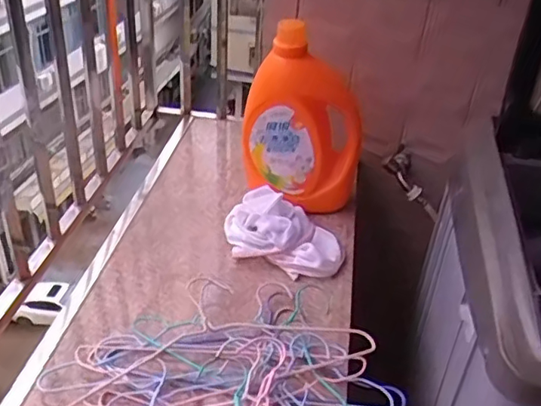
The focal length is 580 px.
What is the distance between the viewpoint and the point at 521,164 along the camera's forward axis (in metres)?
0.891

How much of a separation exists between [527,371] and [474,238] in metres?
0.238

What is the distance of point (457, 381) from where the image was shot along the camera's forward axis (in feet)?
2.503

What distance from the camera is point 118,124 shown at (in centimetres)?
122.6

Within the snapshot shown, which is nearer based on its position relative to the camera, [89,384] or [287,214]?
[89,384]

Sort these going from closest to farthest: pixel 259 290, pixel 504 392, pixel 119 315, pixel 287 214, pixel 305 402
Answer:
pixel 504 392 < pixel 305 402 < pixel 259 290 < pixel 287 214 < pixel 119 315

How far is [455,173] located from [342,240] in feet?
1.043

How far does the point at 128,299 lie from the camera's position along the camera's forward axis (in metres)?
1.159

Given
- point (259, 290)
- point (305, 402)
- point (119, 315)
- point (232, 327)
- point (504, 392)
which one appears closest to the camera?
point (504, 392)

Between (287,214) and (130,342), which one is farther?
(287,214)

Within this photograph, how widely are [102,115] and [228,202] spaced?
0.316 metres

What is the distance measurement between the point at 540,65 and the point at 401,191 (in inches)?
14.06

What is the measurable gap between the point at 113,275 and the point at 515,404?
2.616ft

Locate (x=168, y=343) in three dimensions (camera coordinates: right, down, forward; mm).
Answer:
(-145, 200, 820)

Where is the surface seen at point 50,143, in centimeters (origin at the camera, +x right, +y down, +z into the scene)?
(-38.1, -10.4, 100.3)

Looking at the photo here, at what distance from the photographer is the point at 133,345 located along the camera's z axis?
0.805 m

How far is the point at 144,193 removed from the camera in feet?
3.861

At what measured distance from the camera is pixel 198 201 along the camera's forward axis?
1162mm

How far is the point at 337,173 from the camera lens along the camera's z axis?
108.8 centimetres

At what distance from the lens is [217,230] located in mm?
1077

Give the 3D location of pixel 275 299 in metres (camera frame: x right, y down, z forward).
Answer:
(0.008, 0.152, 0.903)

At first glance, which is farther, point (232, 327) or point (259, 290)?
point (259, 290)

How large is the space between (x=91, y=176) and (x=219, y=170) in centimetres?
27.1
